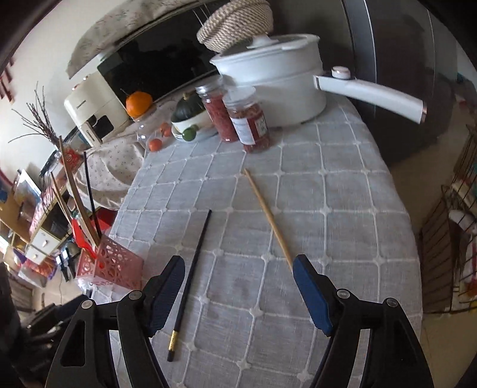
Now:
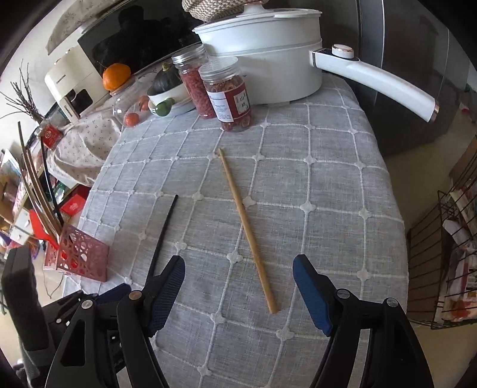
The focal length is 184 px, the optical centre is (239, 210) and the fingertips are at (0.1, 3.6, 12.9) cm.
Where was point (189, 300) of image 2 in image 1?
[228, 299]
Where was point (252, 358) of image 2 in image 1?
[288, 346]
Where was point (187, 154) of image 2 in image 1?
[215, 174]
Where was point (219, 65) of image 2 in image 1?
[239, 95]
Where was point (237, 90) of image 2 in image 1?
[257, 116]
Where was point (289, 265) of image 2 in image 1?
[315, 259]
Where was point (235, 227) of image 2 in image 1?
[267, 232]
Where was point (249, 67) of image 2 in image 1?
[265, 95]
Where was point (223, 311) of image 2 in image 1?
[261, 305]
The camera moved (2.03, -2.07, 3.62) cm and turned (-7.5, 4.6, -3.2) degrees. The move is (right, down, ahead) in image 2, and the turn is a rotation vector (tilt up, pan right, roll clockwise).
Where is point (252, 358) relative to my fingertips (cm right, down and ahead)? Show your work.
In image 1: (288, 346)
Lens distortion: too large to triangulate
Depth ≈ 14.1 cm
Right of the camera ≈ 1.2 cm
Down from the camera ≈ 15.0 cm
From the fingertips = (right, down, depth) − fingertips = (1.2, 15.0, 14.1) − (0.1, 3.6, 12.9) = (1.1, 11.4, 1.2) cm
If I closed now, would that point be between the fingertips? no
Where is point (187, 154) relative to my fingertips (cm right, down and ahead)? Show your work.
In image 1: (215, 174)
Lens distortion: too large to triangulate
Depth ≈ 29.0 cm
Right of the camera ≈ -8.8 cm
Down from the camera ≈ -9.4 cm
From the fingertips = (right, down, depth) − fingertips = (-8.8, -9.4, 29.0) − (0.1, 3.6, 12.9) = (-8.9, -13.0, 16.1) cm
If I closed now, would that point be between the fingertips? no
